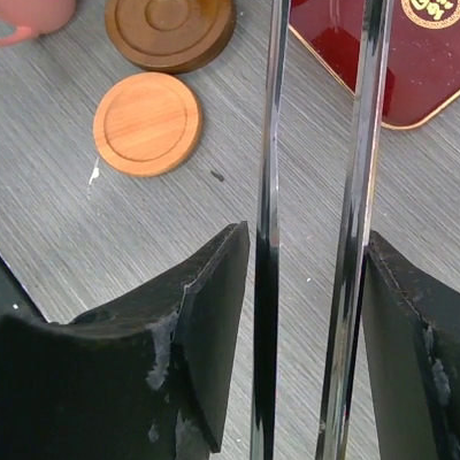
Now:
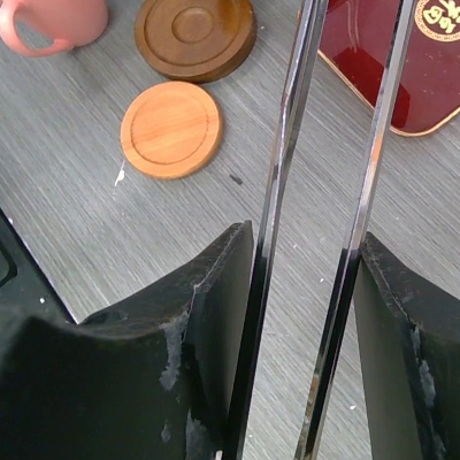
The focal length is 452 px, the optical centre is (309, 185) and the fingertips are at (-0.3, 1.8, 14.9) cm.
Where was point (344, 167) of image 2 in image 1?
[330, 162]
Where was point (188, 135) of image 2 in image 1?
[165, 129]
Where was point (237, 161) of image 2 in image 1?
[218, 157]
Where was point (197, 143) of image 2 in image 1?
[175, 138]
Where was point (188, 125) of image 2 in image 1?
[165, 119]
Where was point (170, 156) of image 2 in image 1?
[147, 153]
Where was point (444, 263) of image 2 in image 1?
[433, 260]
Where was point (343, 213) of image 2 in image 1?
[330, 210]
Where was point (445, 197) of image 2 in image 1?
[434, 192]
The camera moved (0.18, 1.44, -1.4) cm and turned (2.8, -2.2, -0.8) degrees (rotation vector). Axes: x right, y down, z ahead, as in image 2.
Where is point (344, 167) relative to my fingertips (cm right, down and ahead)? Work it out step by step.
Same point in image 1: (330, 162)
Lens distortion: small
Without the rotation = (330, 162) rotated by (-2.8, 2.2, 0.8) degrees = (348, 184)
Disparity in y = 184 - 167 = 17 px
Pixels from centre = 184 - 185 = -1 px
Depth = (focal length × move down - pixels from centre × move ahead) / disparity = (452 × 1.44 - (-1) × (-1.4)) / 17 = (650.88 - 1.4) / 17 = 649.48 / 17 = 38.2 cm
Right of the camera = (x - centre x) × depth / focal length = (344 - 309) × 38.2 / 452 = 3.0 cm
Down from the camera = (y - centre y) × depth / focal length = (167 - 185) × 38.2 / 452 = -1.5 cm
Offset = (right, down, depth) - fingertips = (3.0, -1.5, 38.2) - (-0.3, 1.8, 14.9) = (3.3, -3.3, 23.3) cm
Between the fingers? no
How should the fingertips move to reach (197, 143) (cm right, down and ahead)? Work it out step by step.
Same point in image 1: (175, 138)
Lens distortion: small
Without the rotation = (175, 138) rotated by (-2.8, 2.2, 0.8) degrees = (195, 159)
Disparity in y = 159 - 143 = 16 px
Pixels from centre = 159 - 185 = -26 px
Depth = (focal length × move down - pixels from centre × move ahead) / disparity = (452 × 1.44 - (-26) × (-1.4)) / 16 = (650.88 - 36.4) / 16 = 614.48 / 16 = 38.4 cm
Right of the camera = (x - centre x) × depth / focal length = (197 - 309) × 38.4 / 452 = -9.5 cm
Down from the camera = (y - centre y) × depth / focal length = (143 - 185) × 38.4 / 452 = -3.6 cm
Offset = (right, down, depth) - fingertips = (-9.5, -3.6, 38.4) - (-0.3, 1.8, 14.9) = (-9.2, -5.4, 23.5) cm
Between the fingers? no
